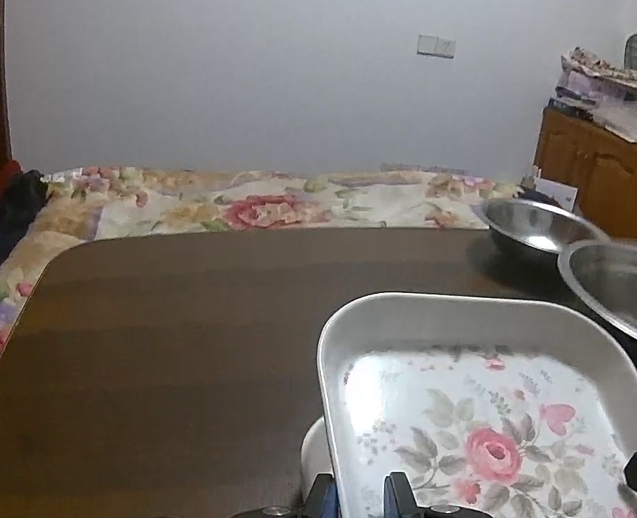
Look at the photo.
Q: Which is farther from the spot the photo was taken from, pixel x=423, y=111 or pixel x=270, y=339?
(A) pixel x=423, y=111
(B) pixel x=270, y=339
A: (A)
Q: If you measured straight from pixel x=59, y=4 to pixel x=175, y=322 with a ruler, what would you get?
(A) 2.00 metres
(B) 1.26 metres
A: (A)
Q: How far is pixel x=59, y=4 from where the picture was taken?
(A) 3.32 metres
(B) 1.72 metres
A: (B)
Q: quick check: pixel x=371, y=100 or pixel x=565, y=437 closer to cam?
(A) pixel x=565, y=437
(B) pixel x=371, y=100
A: (A)
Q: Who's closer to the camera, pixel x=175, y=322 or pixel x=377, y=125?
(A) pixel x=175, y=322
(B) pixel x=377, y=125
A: (A)
